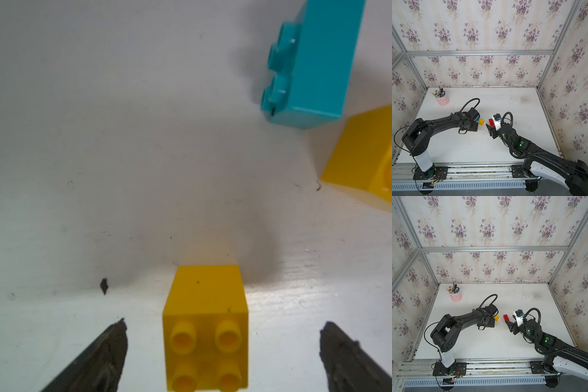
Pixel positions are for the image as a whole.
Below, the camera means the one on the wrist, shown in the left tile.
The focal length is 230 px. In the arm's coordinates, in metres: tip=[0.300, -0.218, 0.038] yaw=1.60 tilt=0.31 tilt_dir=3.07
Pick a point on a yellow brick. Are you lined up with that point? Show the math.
Yellow brick: at (205, 333)
Where the gripper would land: (224, 335)
Gap right in the picture ≈ -0.008 m
Gap up in the picture ≈ 0.007 m
Picture right, in the arm's axes = (cos(yaw), sin(yaw)) = (cos(1.60), sin(1.60)) = (-0.029, 1.000)
Picture up, in the arm's axes = (-sin(yaw), cos(yaw)) = (-1.000, -0.029)
Move = gap right * picture right + gap up * picture up = -0.008 * (-0.029, 1.000) + 0.007 * (-1.000, -0.029) = (-0.007, -0.008) m
New position = tip + move = (0.300, -0.218) + (-0.007, -0.008) = (0.293, -0.226) m
Length of the move = sqrt((-0.007)^2 + (-0.008)^2) = 0.011 m
Lined up (within 0.02 m)? 0.011 < 0.02, so yes
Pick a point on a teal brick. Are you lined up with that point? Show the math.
Teal brick: at (311, 64)
Where the gripper would land: (224, 335)
Gap right in the picture ≈ 0.030 m
Gap up in the picture ≈ 0.096 m
Picture right, in the arm's axes = (cos(yaw), sin(yaw)) = (cos(1.60), sin(1.60)) = (-0.029, 1.000)
Picture up, in the arm's axes = (-sin(yaw), cos(yaw)) = (-1.000, -0.029)
Move = gap right * picture right + gap up * picture up = 0.030 * (-0.029, 1.000) + 0.096 * (-1.000, -0.029) = (-0.097, 0.027) m
New position = tip + move = (0.300, -0.218) + (-0.097, 0.027) = (0.203, -0.191) m
Length of the move = sqrt((-0.097)^2 + 0.027^2) = 0.101 m
Lined up (within 0.02 m)? 0.101 >= 0.02, so no
